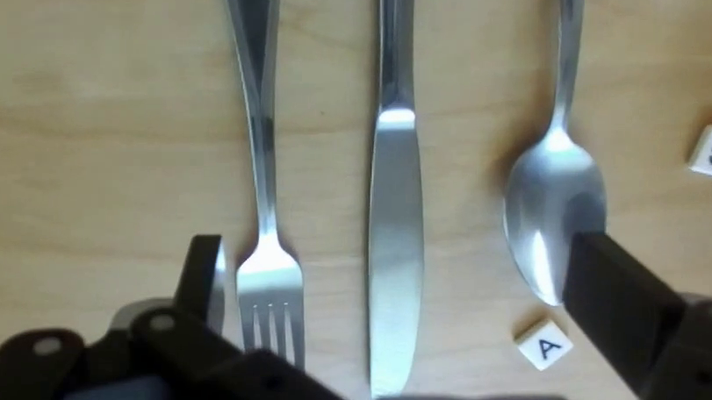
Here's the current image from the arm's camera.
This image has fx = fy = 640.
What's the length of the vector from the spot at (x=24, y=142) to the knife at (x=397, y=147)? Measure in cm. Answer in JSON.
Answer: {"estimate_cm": 13.8}
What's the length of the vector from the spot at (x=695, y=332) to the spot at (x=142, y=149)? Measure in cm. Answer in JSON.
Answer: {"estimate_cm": 18.2}
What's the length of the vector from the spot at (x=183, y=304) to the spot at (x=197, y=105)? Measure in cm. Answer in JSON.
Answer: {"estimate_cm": 12.3}
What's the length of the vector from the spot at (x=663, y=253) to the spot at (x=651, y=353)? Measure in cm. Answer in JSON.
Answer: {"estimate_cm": 17.5}
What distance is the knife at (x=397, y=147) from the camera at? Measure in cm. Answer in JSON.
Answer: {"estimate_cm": 24.7}
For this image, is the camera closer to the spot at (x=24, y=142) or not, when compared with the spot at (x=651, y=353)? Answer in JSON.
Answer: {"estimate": false}
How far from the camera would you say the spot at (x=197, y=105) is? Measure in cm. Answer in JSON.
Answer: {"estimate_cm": 23.0}
